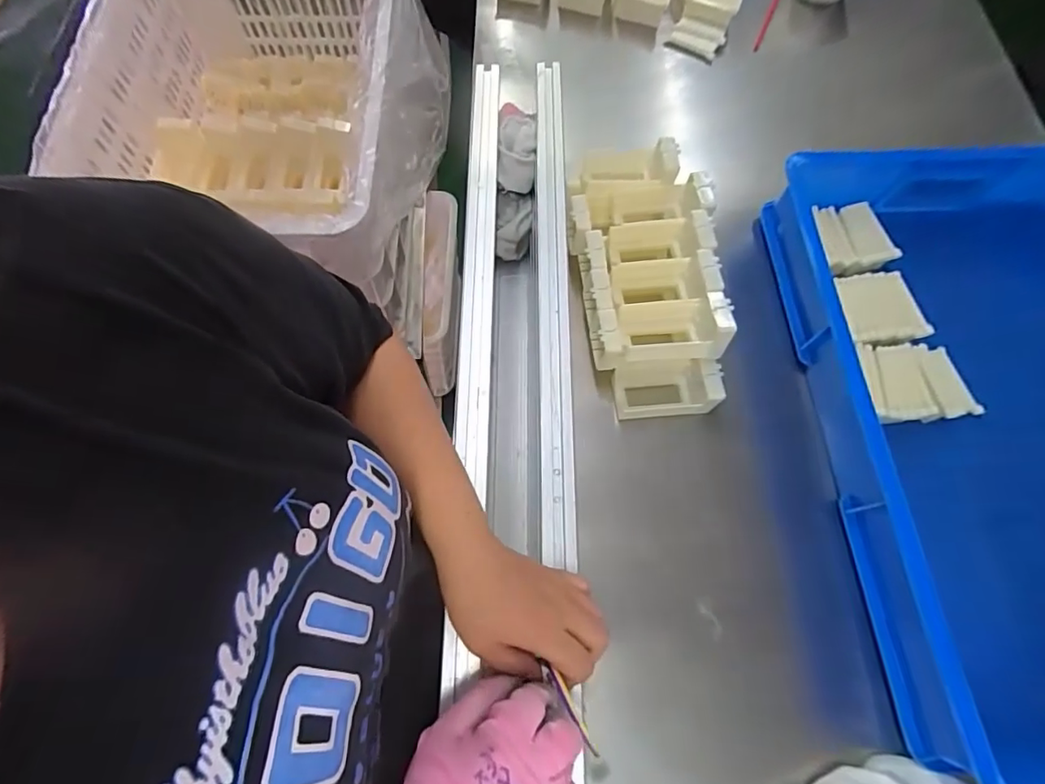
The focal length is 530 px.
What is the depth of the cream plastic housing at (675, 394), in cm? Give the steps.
Opposite edges: (612, 393), (723, 384)
Physical span ≈ 12.0 cm
Apparent span = √((723 − 612)² + (393 − 384)²) = 111 px
Distance = focal length × physical span ÷ apparent span = 530 × 12.0 ÷ 111 = 57.3 cm
